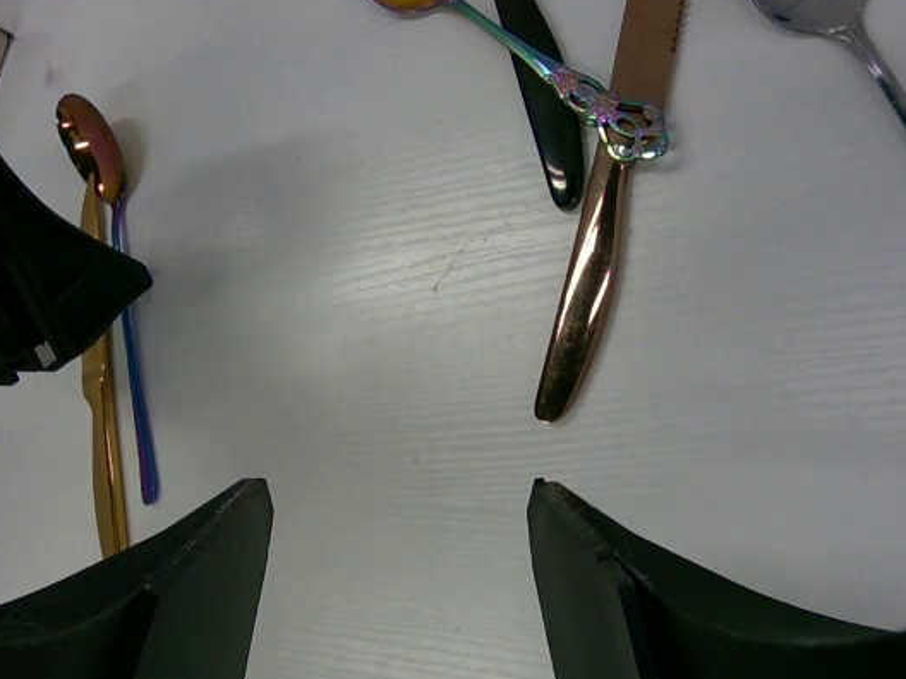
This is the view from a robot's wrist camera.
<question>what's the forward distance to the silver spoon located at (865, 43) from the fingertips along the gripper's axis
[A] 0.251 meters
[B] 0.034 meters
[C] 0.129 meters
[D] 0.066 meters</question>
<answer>[C] 0.129 meters</answer>
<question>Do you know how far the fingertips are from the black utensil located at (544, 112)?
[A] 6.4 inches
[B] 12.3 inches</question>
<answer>[A] 6.4 inches</answer>
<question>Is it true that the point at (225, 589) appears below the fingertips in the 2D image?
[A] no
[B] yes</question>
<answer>[B] yes</answer>
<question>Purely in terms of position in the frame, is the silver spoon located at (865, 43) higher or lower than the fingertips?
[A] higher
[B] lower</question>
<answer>[A] higher</answer>
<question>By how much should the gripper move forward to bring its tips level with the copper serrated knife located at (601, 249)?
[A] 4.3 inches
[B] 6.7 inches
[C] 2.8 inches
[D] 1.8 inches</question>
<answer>[A] 4.3 inches</answer>
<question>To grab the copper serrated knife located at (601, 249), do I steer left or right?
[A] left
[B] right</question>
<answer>[B] right</answer>
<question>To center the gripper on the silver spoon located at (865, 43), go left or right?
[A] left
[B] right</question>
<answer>[B] right</answer>
